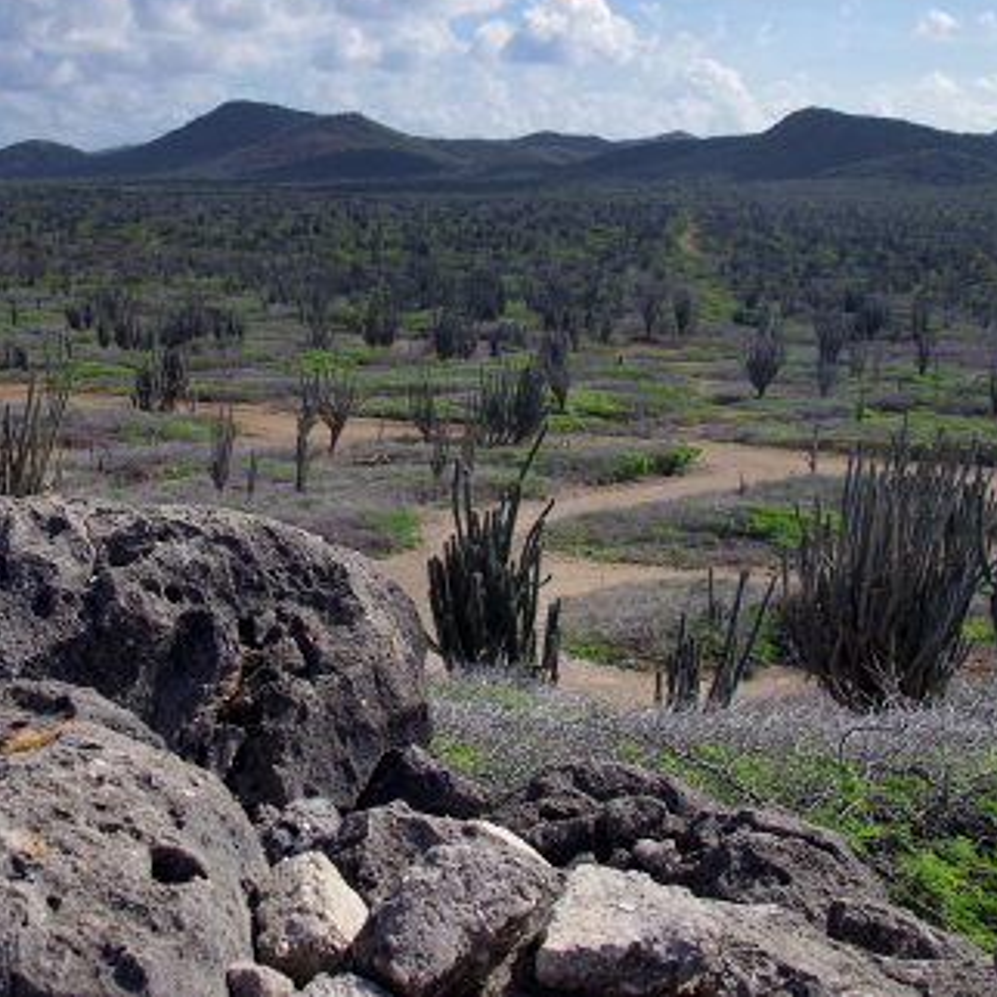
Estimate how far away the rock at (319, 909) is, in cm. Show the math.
Endpoints: (302, 852), (302, 985)
Actual size ≈ 30.5 cm
Apparent size = 985 − 852 = 133 px
Focal length ≈ 1450 px
Distance = focal length × actual size / apparent size = 1450 × 30.5 / 133 = 332.5 cm
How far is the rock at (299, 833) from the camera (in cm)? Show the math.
Endpoints: (260, 837), (342, 812)
Actual size ≈ 24.4 cm
Apparent size = √((342 − 260)² + (837 − 812)²) = 86 px
Distance = focal length × actual size / apparent size = 1450 × 24.4 / 86 = 411.4 cm
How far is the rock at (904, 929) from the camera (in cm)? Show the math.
Endpoints: (825, 917), (981, 949)
Actual size ≈ 39.1 cm
Apparent size = √((981 − 825)² + (949 − 917)²) = 159 px
Distance = focal length × actual size / apparent size = 1450 × 39.1 / 159 = 356.6 cm
